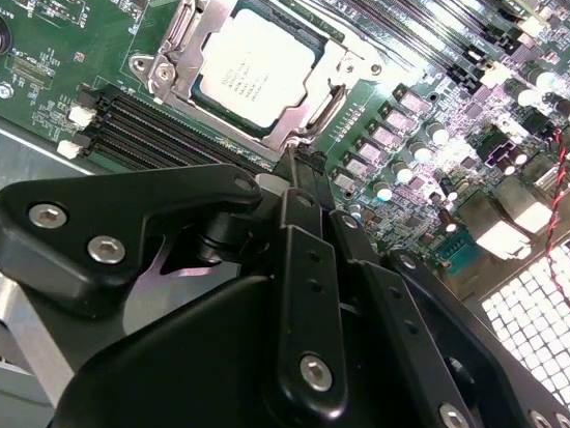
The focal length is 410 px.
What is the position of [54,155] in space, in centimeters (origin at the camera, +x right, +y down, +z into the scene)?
(-12.0, -3.0, 20.6)

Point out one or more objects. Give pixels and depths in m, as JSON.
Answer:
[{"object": "cpu cover", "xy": [174, 39], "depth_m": 0.173}]

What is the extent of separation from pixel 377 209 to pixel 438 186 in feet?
0.115

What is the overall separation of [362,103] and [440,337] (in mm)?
125

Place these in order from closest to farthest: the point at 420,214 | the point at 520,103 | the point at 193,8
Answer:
the point at 193,8 < the point at 520,103 < the point at 420,214

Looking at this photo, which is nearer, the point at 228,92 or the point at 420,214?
the point at 228,92

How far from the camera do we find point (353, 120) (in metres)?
0.201

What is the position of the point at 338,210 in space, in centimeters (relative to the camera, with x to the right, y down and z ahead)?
(1.6, -0.1, 12.8)

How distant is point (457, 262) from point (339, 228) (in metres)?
0.156

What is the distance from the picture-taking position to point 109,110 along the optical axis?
0.191m

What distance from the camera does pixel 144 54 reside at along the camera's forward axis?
18.2cm

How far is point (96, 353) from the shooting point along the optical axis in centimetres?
6.1

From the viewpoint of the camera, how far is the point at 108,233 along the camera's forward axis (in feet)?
0.243

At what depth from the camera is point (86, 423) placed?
0.050m

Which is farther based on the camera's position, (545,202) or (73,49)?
(545,202)

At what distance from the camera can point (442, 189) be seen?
0.724 feet

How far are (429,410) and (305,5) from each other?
15.7cm

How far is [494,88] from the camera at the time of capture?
193 mm
